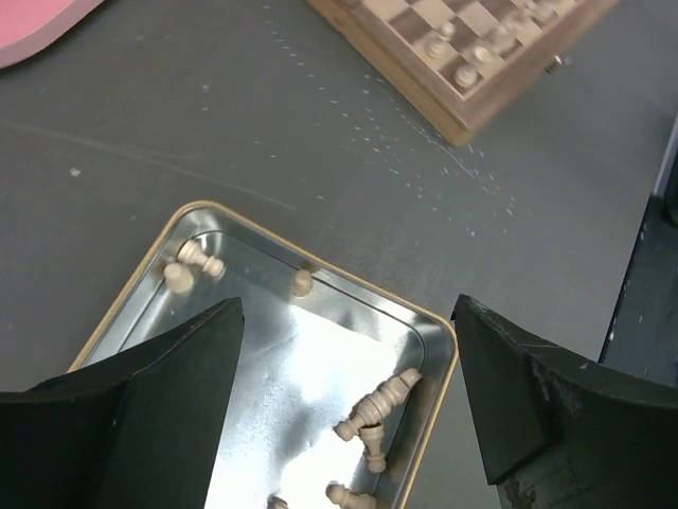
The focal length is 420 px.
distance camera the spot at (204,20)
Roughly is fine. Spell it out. Thirty-four centimetres.
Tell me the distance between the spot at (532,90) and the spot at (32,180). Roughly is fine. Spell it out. Forty-two centimetres.
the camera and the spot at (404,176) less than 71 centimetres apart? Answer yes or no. Yes.
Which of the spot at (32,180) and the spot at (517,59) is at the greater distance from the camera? The spot at (517,59).
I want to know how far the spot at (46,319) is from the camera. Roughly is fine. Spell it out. Twenty-five centimetres.
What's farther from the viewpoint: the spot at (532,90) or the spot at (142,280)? The spot at (532,90).
